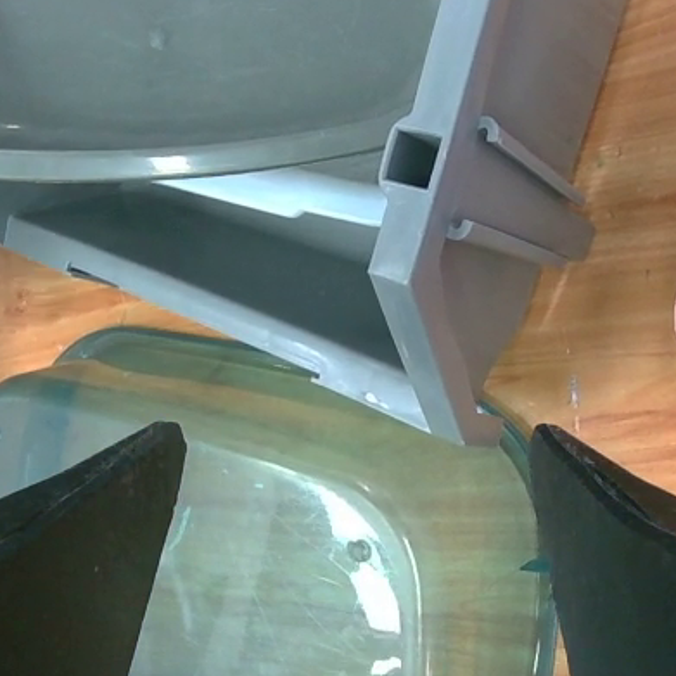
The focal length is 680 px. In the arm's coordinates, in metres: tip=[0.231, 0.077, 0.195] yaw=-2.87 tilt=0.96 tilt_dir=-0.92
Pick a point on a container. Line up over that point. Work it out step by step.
Container: at (301, 557)
Where the gripper would land: (553, 394)
Offset right in the picture ≈ -0.144 m
Offset up in the picture ≈ -0.098 m
Picture right, in the arm's axes = (cos(yaw), sin(yaw)) = (cos(-2.87), sin(-2.87)) = (-0.963, -0.268)
Picture up, in the arm's axes = (-sin(yaw), cos(yaw)) = (0.268, -0.963)
Move = offset right × picture right + offset up × picture up = -0.144 × (-0.963, -0.268) + (-0.098) × (0.268, -0.963) = (0.112, 0.133) m
New position = tip + move = (0.231, 0.077) + (0.112, 0.133) = (0.343, 0.210) m
Distance to move = √(0.112² + 0.133²) = 0.174 m
Already lined up (within 0.02 m)? 0.174 ≥ 0.02, so no
